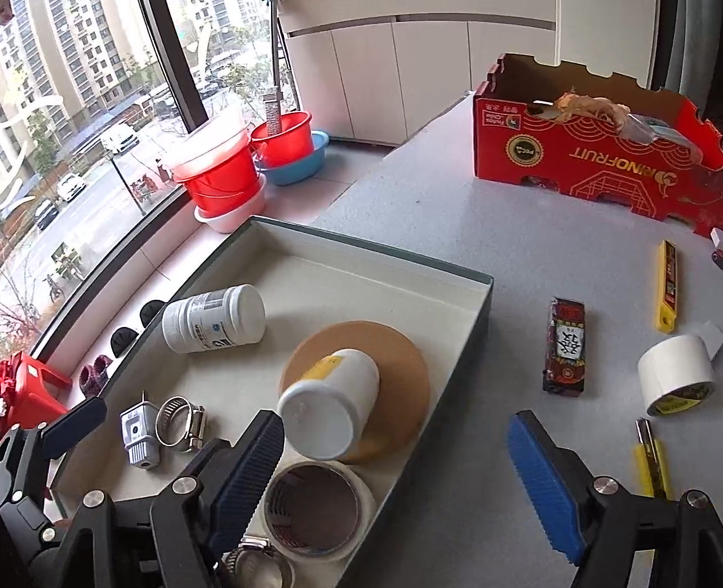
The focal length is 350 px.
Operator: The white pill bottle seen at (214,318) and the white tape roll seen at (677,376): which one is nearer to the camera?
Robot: white tape roll
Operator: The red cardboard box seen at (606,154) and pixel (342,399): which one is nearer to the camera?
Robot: pixel (342,399)
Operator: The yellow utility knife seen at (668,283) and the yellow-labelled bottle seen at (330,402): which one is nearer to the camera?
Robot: yellow-labelled bottle
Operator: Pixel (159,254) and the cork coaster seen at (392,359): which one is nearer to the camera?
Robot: cork coaster seen at (392,359)
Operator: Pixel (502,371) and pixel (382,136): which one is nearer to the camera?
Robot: pixel (502,371)
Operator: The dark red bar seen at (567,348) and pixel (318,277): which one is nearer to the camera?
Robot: dark red bar seen at (567,348)
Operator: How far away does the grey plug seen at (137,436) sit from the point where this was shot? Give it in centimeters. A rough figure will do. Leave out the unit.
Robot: 18
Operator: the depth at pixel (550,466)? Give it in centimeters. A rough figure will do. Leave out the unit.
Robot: 7
